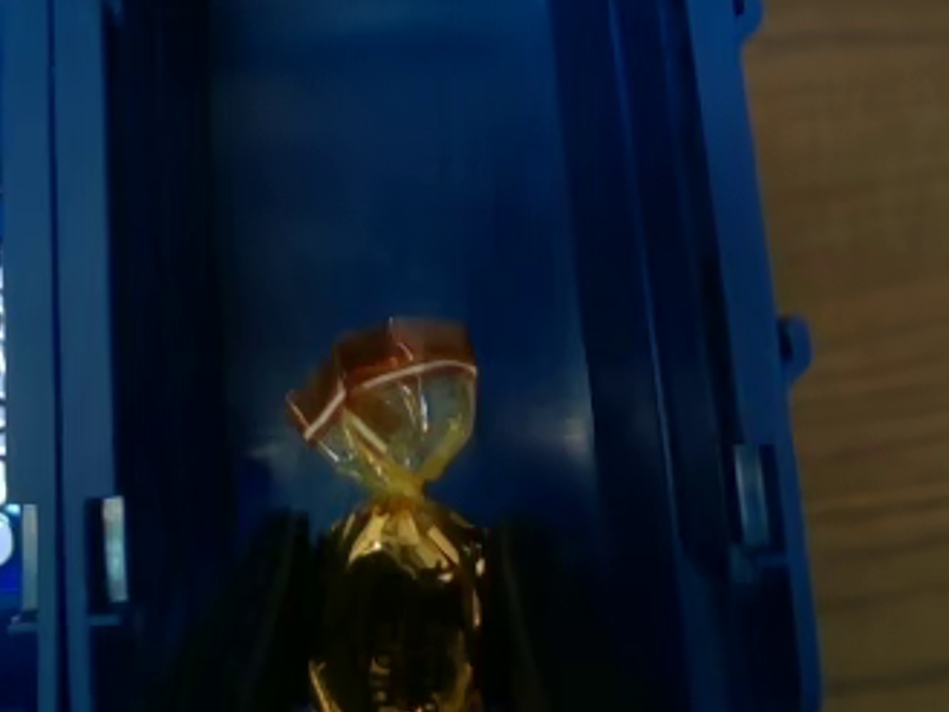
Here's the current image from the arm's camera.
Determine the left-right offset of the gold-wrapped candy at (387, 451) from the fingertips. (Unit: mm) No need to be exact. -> That's 3mm to the left.
